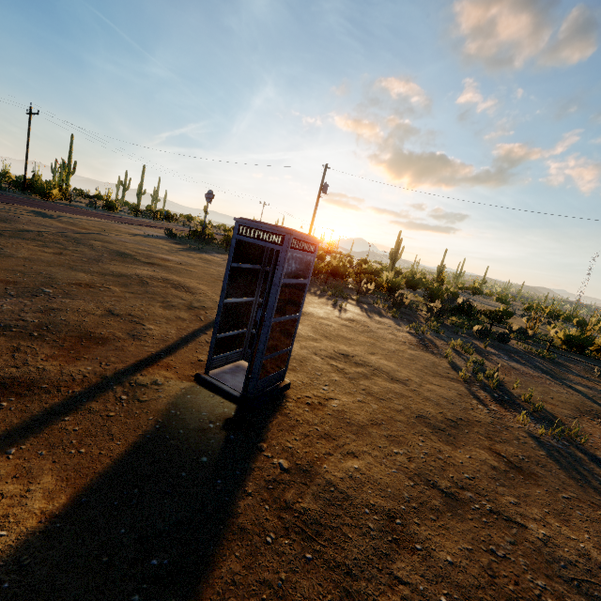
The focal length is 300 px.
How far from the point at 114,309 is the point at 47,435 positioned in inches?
174

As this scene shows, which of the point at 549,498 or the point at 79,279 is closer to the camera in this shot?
the point at 549,498

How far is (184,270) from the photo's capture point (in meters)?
13.4

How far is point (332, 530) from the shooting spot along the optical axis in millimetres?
2887

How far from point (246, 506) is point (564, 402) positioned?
1029 centimetres

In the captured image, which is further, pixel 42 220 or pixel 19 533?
pixel 42 220

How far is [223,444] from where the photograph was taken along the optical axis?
3654 mm

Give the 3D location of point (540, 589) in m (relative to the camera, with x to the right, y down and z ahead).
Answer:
(2.27, 2.73, 2.84)

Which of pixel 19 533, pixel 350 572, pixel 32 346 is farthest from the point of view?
pixel 32 346

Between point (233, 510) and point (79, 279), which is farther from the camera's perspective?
point (79, 279)

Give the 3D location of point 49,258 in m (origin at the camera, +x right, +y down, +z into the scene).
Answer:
(-8.37, -1.39, 10.02)

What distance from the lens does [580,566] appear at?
10.5 ft

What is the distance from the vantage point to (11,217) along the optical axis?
1499cm

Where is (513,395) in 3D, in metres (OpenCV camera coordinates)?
(5.84, 2.62, 8.25)

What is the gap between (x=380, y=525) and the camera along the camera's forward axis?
3.07 metres

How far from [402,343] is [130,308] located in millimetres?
8710

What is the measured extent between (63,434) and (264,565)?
8.19ft

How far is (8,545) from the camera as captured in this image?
2.10 meters

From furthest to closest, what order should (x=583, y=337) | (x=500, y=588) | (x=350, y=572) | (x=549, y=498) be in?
(x=583, y=337) > (x=549, y=498) > (x=500, y=588) > (x=350, y=572)

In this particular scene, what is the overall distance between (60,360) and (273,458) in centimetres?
359

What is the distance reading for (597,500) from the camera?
452 centimetres

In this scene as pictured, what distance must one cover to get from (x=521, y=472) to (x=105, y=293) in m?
9.75

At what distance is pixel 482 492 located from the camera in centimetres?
399
